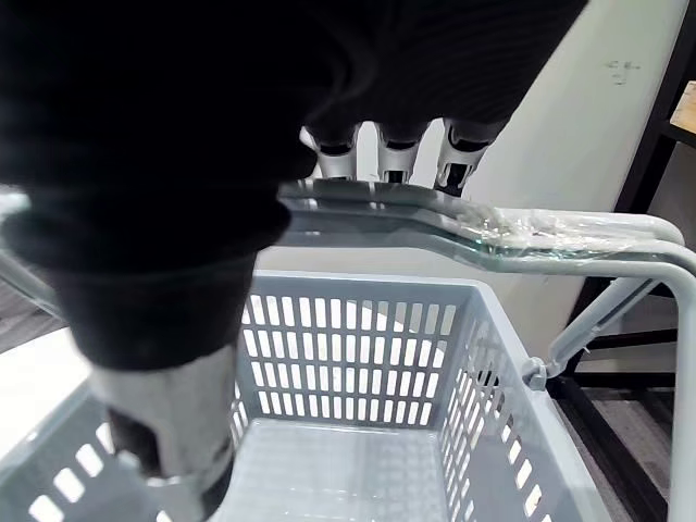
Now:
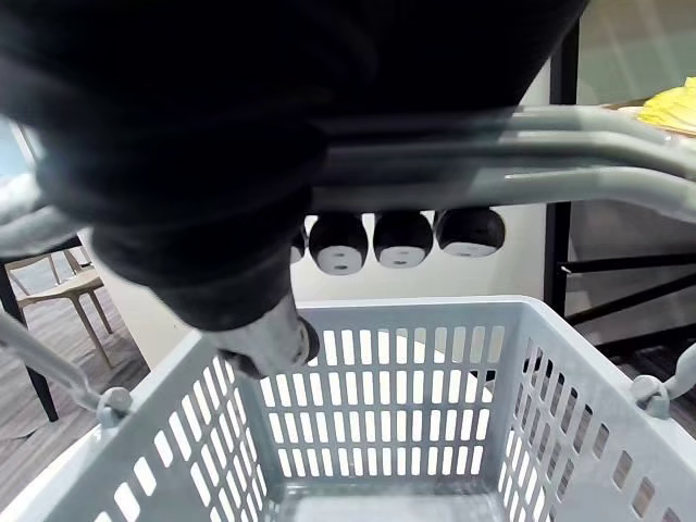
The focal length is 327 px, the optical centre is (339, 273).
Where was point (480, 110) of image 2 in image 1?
moved
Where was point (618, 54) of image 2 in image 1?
out of view
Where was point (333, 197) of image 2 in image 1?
moved
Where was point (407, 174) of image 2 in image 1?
moved
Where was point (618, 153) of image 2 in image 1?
moved
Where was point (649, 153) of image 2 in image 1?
moved
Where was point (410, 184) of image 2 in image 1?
moved
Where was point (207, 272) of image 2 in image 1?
on the gripper
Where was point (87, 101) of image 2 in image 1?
on the gripper
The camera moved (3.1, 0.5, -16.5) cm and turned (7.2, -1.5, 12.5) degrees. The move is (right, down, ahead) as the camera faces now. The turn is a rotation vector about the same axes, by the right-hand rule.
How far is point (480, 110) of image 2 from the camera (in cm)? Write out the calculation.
In image 1: it moved, so can't triangulate
Estimated depth ≈ 7.0 cm
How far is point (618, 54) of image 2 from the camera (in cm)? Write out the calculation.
In image 1: out of view, so can't triangulate
Estimated depth ≈ 76.3 cm
